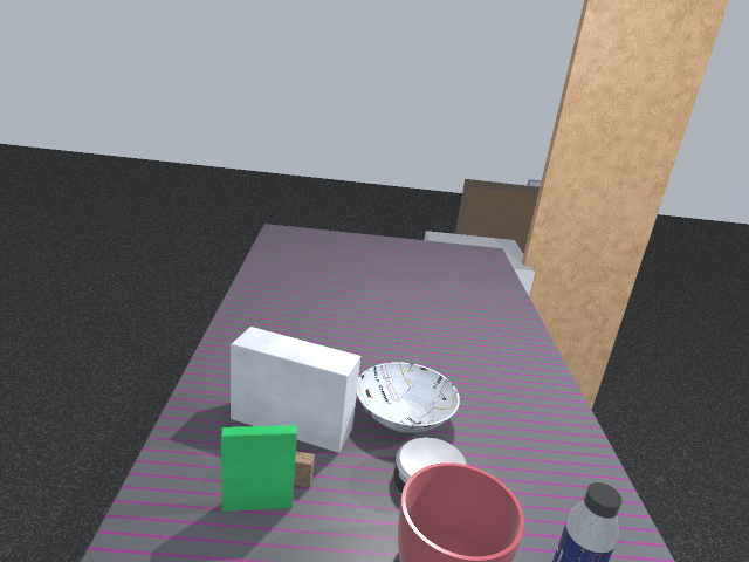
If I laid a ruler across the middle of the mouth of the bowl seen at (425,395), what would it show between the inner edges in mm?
133 mm
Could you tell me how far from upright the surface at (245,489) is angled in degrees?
0°
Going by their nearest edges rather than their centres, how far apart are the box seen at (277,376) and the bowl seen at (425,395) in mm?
7 mm
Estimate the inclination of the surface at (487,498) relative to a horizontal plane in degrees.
87°
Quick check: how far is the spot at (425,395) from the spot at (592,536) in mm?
317 mm
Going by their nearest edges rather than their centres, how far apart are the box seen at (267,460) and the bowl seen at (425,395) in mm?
133 mm
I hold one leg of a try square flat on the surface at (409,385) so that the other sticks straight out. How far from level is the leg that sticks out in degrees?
46°
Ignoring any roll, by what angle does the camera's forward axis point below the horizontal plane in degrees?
25°
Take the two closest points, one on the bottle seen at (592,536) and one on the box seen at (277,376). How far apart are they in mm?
264 mm
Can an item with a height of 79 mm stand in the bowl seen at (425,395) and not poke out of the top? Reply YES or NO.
NO
